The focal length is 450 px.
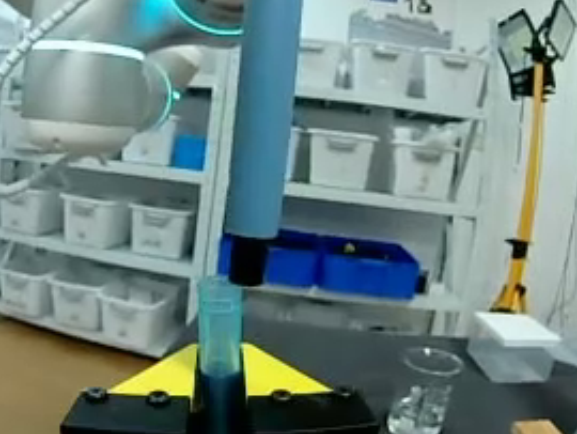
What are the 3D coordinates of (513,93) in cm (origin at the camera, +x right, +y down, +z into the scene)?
(117.8, -60.3, 205.3)

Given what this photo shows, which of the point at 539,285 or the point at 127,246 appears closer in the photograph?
the point at 127,246

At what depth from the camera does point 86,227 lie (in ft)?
6.441

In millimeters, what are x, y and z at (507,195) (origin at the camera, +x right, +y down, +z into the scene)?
(1232, -99, 2315)

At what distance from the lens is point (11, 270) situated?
204.2cm

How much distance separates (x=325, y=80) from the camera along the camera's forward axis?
1925mm

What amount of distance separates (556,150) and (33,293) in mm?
2923

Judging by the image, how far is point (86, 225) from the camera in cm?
196.2

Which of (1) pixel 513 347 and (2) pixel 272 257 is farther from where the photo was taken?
(2) pixel 272 257

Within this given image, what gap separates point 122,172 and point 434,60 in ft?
4.826

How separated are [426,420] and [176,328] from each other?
1.923m

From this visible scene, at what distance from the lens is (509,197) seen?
231.4 cm

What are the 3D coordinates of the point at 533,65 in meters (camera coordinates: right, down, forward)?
(1.087, -0.624, 1.677)

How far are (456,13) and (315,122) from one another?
1.070 m

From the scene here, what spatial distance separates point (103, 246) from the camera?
1972mm

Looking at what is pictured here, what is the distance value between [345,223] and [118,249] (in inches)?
46.50

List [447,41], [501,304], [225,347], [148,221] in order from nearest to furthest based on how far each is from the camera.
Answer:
[225,347]
[501,304]
[148,221]
[447,41]

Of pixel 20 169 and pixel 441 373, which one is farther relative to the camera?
pixel 20 169

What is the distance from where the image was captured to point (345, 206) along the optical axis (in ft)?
7.928

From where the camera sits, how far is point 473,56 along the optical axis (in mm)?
1784

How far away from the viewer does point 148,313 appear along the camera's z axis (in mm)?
1929

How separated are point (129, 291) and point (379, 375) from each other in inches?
70.15

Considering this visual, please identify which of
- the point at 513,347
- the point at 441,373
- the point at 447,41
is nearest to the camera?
the point at 441,373
